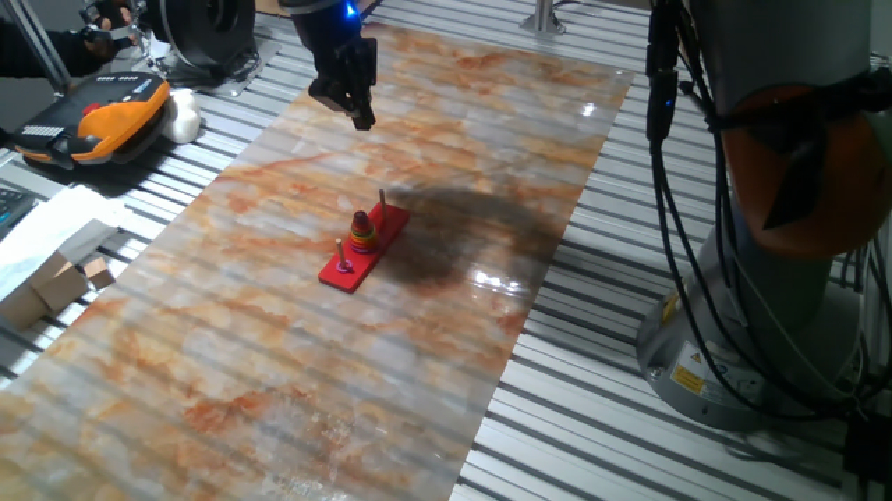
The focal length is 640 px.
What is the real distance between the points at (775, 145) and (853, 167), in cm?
5.5
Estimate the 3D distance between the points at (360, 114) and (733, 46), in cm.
46.6
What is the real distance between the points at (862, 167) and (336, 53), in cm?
54.5
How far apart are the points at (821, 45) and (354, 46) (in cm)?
50.6
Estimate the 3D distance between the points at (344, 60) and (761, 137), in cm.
47.0
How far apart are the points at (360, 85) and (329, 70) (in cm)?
7.9
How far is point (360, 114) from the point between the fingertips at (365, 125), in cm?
3.0
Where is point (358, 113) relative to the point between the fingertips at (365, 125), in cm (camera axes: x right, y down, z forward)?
-0.5, -1.0, -3.0
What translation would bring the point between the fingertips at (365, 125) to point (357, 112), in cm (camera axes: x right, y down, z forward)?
-0.6, -1.1, -3.3
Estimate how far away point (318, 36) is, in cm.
72.4
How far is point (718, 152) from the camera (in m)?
0.536
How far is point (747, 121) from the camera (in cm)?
49.6
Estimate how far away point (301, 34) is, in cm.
73.5
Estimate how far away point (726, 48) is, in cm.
49.0
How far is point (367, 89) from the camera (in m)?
0.815
